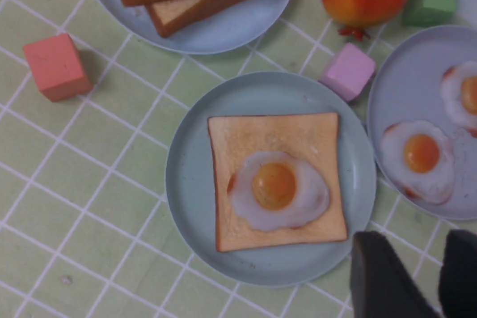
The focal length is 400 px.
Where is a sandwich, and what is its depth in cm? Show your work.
Position in the image: (274, 150)
Opposite edges: (273, 116), (281, 244)
Size in the image = √((281 − 273)² + (244 − 116)²) = 128 px
Actual size ≈ 10.9 cm
Depth = focal length × actual size ÷ size in the image = 400 × 10.9 ÷ 128 = 34.1 cm
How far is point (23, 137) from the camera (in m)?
0.326
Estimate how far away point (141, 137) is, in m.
0.344
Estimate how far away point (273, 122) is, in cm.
34.5
